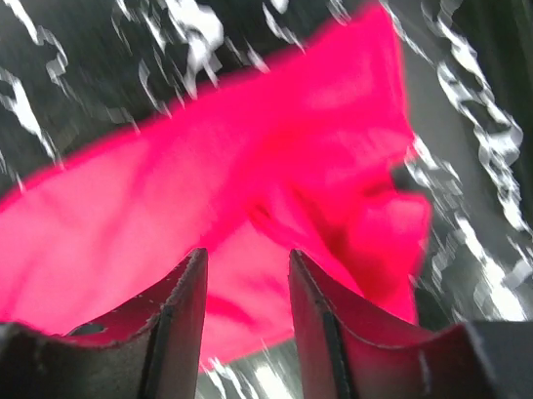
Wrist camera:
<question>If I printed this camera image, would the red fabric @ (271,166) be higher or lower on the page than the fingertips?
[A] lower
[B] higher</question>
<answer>[B]</answer>
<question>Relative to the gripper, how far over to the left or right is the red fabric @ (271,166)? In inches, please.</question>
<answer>right: 0.6 in</answer>
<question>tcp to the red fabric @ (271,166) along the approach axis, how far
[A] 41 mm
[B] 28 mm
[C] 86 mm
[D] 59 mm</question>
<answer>[C]</answer>
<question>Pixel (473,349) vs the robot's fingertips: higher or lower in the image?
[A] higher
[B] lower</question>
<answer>[B]</answer>
